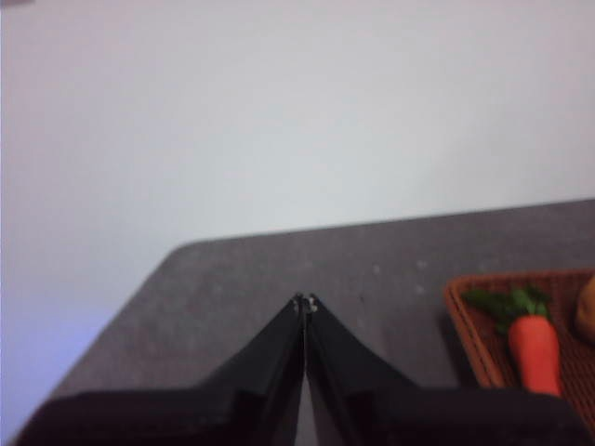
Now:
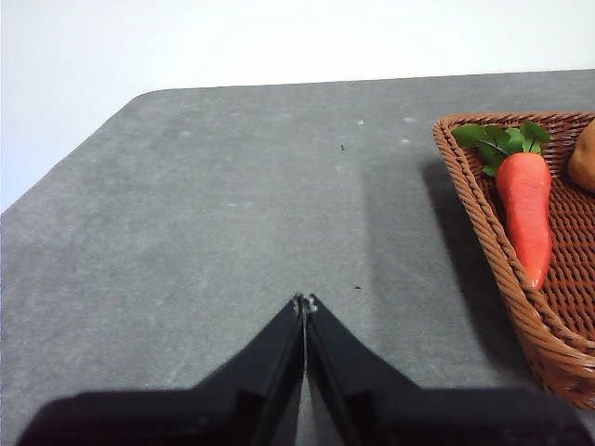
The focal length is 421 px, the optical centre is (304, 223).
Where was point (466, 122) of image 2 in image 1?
[473, 285]
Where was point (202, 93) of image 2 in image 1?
[231, 243]
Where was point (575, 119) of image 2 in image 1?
[575, 277]
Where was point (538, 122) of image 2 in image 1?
[540, 280]
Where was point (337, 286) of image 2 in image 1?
out of view
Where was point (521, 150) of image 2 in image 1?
[526, 311]
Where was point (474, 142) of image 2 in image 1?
[483, 303]
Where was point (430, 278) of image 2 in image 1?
out of view
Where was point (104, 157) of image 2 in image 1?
[145, 320]
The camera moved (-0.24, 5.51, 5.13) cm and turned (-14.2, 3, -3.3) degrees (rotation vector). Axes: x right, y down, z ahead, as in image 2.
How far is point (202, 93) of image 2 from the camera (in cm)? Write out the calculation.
In image 1: (231, 243)
Lens distortion: small
Corrected for the turn = (231, 243) rotated by (14.2, -3, 3.3) degrees = (208, 132)
Parallax in y = 132 - 93 = 39 px
Pixels from centre = 132 - 223 = -91 px
Depth = (focal length * move down - pixels from centre * move ahead) / parallax = (421 * 5.51 - (-91) * 5.13) / 39 = (2319.71 - (-466.83)) / 39 = 2786.54 / 39 = 71.4 cm
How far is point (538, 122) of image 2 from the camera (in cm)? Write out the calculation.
In image 1: (540, 280)
Lens distortion: small
Corrected for the turn = (540, 280) rotated by (14.2, -3, 3.3) degrees = (510, 187)
Parallax in y = 187 - 122 = 65 px
Pixels from centre = 187 - 223 = -36 px
Depth = (focal length * move down - pixels from centre * move ahead) / parallax = (421 * 5.51 - (-36) * 5.13) / 65 = (2319.71 - (-184.68)) / 65 = 2504.39 / 65 = 38.5 cm
